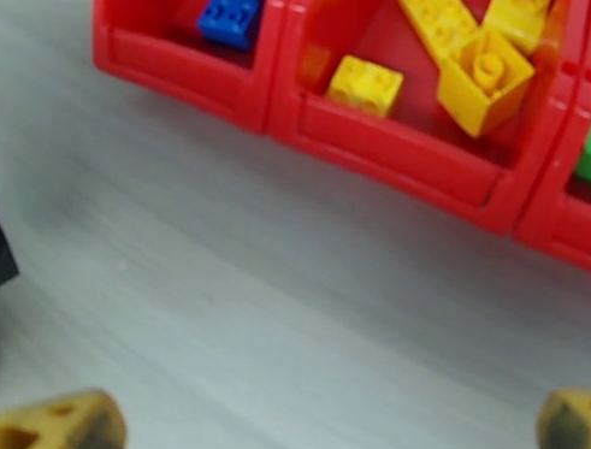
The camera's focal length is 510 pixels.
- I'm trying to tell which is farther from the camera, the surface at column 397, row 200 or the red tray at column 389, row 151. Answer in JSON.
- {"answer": "surface at column 397, row 200"}
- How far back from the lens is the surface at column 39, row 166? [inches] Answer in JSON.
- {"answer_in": 11.3}
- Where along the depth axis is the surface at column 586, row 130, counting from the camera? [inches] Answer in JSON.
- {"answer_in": 6.4}
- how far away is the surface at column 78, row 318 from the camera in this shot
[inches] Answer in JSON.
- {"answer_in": 10.1}
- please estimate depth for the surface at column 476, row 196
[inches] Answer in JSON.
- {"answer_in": 8.0}
